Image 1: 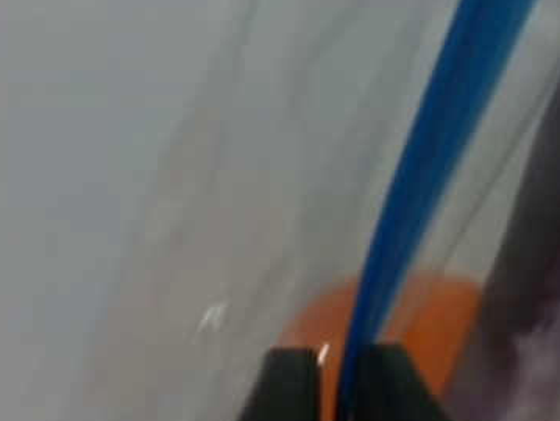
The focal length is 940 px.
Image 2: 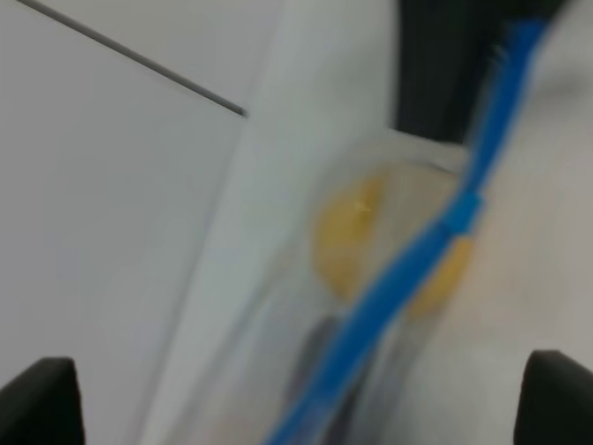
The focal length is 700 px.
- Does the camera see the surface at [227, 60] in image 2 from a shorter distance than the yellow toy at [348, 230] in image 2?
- no
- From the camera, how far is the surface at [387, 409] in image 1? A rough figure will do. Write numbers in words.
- one hundred four millimetres
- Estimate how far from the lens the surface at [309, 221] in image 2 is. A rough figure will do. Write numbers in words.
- five hundred one millimetres
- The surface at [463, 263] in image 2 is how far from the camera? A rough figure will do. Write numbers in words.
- three hundred seventy-two millimetres
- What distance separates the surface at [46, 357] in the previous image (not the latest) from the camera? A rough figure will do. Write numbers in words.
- three hundred eighty-two millimetres
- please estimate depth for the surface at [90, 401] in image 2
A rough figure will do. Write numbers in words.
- five hundred sixty-one millimetres
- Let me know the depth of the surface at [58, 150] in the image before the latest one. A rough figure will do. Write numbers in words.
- three hundred eighty-one millimetres
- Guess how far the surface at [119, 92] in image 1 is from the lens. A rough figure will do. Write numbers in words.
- three hundred seventy-nine millimetres
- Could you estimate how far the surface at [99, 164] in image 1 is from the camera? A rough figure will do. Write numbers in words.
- three hundred eighty-one millimetres
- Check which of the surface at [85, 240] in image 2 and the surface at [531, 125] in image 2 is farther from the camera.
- the surface at [85, 240] in image 2
